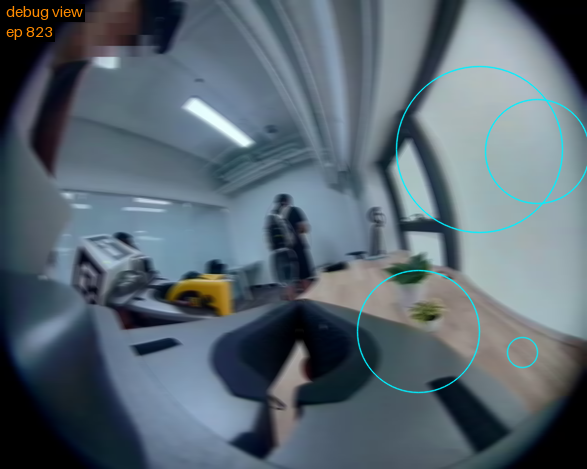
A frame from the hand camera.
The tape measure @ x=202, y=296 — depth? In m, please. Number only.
0.13
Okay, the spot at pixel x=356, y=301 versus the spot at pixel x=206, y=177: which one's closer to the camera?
spot at pixel x=356, y=301
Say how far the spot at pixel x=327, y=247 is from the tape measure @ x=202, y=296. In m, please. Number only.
2.96
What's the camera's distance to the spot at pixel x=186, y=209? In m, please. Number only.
2.53
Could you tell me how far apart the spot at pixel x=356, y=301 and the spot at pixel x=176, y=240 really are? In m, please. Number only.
3.13
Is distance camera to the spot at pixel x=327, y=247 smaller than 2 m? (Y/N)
N
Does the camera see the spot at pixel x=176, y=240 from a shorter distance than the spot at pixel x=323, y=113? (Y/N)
N
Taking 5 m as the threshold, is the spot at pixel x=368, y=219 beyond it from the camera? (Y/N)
N
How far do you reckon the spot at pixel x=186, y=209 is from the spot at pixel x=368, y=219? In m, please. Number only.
3.69
